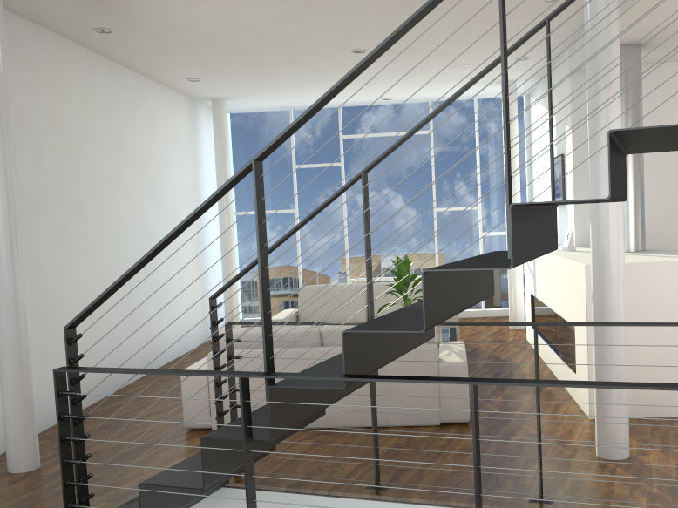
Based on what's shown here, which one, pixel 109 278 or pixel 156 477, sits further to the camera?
pixel 109 278

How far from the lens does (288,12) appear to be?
471cm

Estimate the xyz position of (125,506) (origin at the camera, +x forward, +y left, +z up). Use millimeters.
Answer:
(2758, 759, -898)

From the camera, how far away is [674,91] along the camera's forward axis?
567 centimetres

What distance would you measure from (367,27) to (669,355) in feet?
9.18

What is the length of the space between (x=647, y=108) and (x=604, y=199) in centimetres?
432

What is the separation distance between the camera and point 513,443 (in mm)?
3776

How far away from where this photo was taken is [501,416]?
4.30 m

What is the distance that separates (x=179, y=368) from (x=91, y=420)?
1.64 meters

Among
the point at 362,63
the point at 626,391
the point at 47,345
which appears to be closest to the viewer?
the point at 362,63

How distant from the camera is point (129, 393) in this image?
5494 millimetres

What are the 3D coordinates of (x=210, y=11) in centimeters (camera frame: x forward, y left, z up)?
(463, 75, 142)

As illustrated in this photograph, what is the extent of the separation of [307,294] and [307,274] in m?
1.78

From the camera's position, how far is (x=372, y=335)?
7.86 ft

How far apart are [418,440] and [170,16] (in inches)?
113

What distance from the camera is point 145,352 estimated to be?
6192mm

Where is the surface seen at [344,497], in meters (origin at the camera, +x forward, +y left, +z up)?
(3.24, -0.02, -1.03)

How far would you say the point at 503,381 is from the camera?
1963 millimetres

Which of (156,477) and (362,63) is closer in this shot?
(362,63)

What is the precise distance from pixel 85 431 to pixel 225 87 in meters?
3.70

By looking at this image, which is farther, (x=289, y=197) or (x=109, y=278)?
(x=289, y=197)

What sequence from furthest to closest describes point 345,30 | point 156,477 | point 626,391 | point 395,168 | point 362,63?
point 395,168 → point 345,30 → point 626,391 → point 156,477 → point 362,63

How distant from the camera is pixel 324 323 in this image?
3.29m
